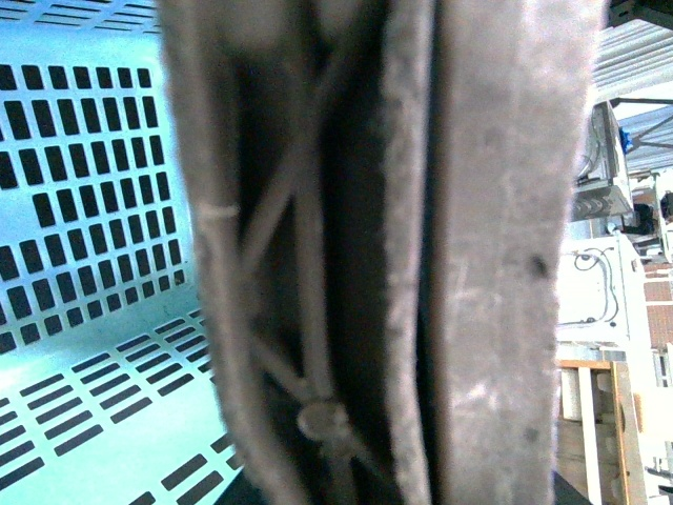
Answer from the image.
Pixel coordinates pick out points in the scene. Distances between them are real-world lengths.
Measured point to point, the point at (81, 27) and the point at (49, 97) are 5cm apart.
The point at (32, 470) lies at roughly 21cm from the camera.
As for the point at (81, 27) and the point at (37, 300), the farther away is the point at (37, 300).
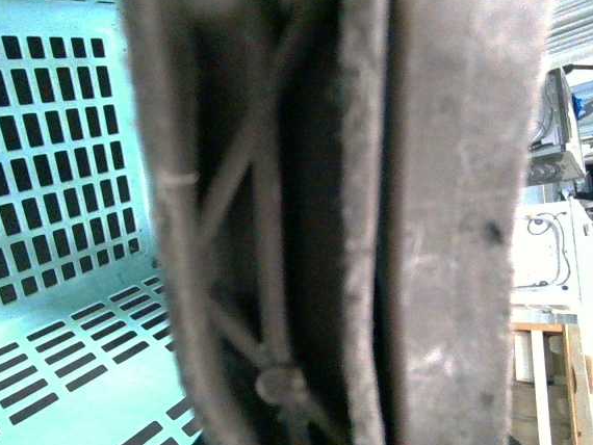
Measured point to point, the point at (86, 182) and the point at (42, 95) are 6cm apart.
The point at (85, 383) lies at roughly 23cm from the camera.
